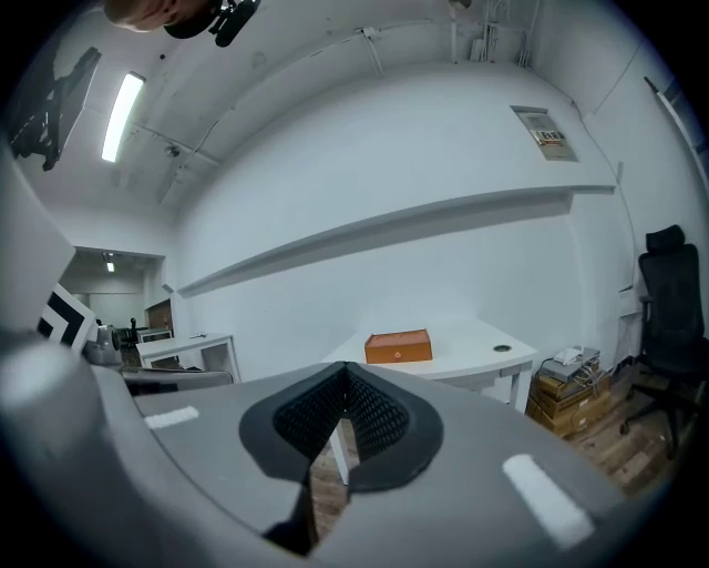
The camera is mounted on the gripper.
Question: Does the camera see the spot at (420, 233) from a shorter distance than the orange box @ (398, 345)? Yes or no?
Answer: no

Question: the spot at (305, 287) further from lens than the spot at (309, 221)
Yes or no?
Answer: yes

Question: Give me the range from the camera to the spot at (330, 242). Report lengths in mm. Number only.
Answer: 1303

